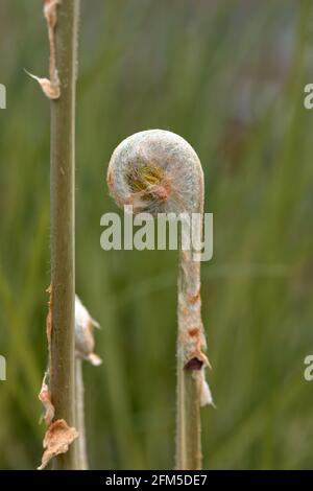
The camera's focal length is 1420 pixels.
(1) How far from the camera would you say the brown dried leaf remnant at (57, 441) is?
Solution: 39.5 cm
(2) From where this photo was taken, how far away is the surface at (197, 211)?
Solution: 40.4 cm
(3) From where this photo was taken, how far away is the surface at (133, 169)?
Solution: 39.6 cm
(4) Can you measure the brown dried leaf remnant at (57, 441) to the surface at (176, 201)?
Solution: 7.5 cm
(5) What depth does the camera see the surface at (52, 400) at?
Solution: 39.4 cm
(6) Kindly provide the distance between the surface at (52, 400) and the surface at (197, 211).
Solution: 6.7 cm
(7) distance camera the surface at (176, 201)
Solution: 40.3 cm
